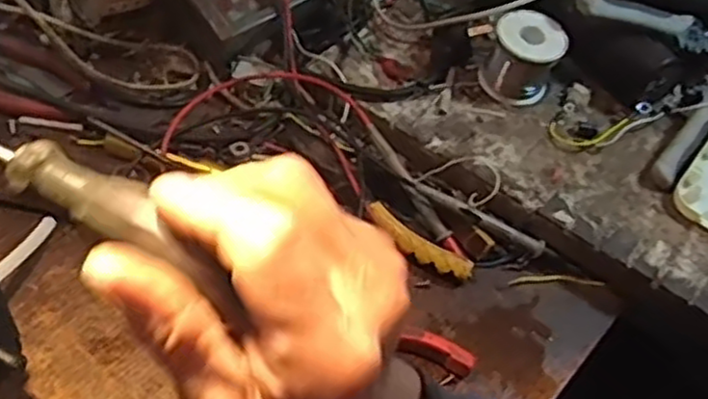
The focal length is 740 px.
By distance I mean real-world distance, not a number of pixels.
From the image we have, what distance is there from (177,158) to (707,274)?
36.0 cm

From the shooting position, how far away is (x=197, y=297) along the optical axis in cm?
22.3

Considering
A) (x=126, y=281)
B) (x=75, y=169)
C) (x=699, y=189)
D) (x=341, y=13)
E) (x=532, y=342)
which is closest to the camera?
(x=126, y=281)

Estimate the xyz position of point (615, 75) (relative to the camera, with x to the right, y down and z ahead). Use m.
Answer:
(0.200, -0.095, 0.580)

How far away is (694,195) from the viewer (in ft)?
1.733

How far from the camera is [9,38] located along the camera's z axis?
0.556 m

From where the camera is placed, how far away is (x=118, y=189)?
0.758 ft

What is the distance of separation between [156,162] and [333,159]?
4.80 inches

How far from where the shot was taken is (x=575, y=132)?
570mm

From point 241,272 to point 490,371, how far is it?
28.9 centimetres

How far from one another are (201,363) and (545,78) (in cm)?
43.8

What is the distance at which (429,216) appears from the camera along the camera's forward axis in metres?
0.507

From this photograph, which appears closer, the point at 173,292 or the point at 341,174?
the point at 173,292

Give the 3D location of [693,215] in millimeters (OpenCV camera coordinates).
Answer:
(234, 11, 521)

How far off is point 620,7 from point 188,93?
0.332m

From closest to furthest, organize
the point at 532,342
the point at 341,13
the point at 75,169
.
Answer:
the point at 75,169 → the point at 532,342 → the point at 341,13

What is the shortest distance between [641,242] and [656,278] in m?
0.029

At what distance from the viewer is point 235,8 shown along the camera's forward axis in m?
0.561

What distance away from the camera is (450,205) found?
49.6 centimetres

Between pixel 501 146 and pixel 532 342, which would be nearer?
pixel 532 342

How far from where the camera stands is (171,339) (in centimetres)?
21.7

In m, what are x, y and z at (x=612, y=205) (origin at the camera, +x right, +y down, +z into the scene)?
(0.179, 0.005, 0.522)

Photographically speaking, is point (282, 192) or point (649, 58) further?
point (649, 58)
